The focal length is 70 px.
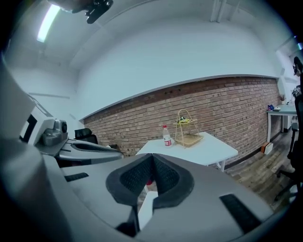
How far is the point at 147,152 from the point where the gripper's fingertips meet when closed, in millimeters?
625

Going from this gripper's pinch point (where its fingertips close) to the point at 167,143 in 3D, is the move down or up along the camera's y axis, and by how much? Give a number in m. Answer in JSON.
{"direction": "down", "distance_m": 0.170}

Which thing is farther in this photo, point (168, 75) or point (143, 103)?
point (143, 103)

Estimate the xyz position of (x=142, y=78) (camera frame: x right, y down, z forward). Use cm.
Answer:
(-13.6, -55.9, 90.1)

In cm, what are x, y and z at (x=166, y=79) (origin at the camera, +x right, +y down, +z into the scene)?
(18.1, -49.4, 81.2)

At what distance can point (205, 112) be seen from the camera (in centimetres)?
82.0

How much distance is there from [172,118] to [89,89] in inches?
72.73

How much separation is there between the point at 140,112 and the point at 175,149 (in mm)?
730

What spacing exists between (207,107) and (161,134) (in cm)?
72.8

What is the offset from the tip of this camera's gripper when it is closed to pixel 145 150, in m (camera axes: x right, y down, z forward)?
(-0.068, 0.277, 0.616)

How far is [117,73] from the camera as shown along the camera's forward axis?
3.313ft

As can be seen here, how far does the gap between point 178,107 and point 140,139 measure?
2.409 feet

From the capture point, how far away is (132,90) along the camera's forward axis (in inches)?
37.49

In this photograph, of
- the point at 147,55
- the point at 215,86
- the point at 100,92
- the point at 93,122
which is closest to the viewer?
the point at 215,86

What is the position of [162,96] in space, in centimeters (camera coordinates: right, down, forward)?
(14.6, -32.0, 97.1)

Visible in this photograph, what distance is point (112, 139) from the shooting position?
128.6 cm

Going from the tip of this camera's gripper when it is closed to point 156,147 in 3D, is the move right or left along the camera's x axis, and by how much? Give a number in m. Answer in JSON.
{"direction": "right", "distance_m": 0.054}

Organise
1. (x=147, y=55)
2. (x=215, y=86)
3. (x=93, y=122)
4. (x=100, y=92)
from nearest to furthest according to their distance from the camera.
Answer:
1. (x=215, y=86)
2. (x=147, y=55)
3. (x=100, y=92)
4. (x=93, y=122)

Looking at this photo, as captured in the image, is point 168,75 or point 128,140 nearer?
point 168,75

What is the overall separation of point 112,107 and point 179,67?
49.35 inches

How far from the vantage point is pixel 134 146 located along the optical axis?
1139 mm

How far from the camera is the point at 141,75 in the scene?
899 mm

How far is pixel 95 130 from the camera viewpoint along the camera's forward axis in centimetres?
146.3

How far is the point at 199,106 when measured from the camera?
2.746ft

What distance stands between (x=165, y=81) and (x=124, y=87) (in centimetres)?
60.7

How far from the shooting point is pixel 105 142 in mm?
1366

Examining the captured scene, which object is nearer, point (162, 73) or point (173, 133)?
point (162, 73)
